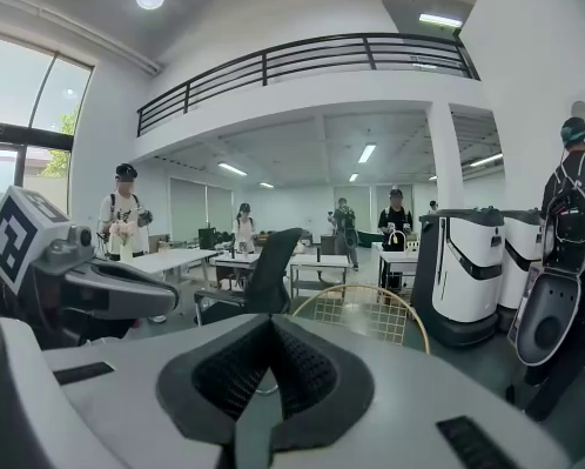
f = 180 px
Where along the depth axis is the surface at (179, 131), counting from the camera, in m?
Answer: 2.151 meters
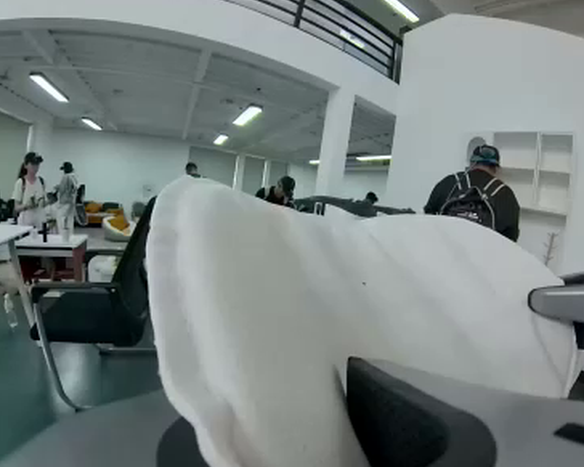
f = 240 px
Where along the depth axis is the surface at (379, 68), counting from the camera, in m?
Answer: 2.743 meters
